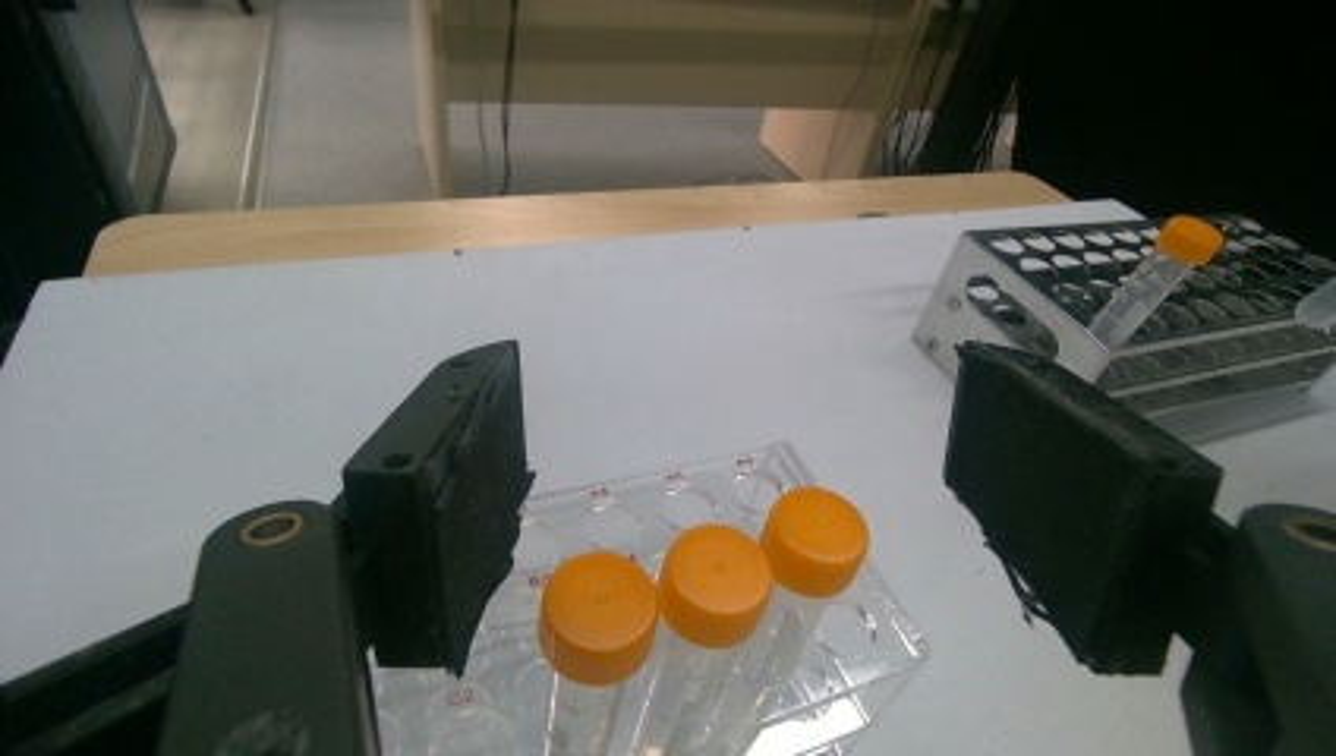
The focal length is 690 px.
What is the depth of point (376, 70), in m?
2.425
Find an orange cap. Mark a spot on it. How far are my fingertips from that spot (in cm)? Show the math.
Where the fingertips would meet: at (729, 416), depth: about 11.2 cm
Orange cap: at (600, 606), depth: about 11.7 cm
Ahead = object depth - fingertip depth = 11.7 - 11.2 = 0.5 cm
Right of the fingertips: about -2.2 cm
Down from the fingertips: about 3.3 cm
Straight-line distance = sqrt(ahead^2 + right^2 + down^2) = sqrt(0.5^2 + (-2.2)^2 + 3.3^2) = 4.0 cm
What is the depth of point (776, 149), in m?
2.326
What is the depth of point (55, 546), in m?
0.235
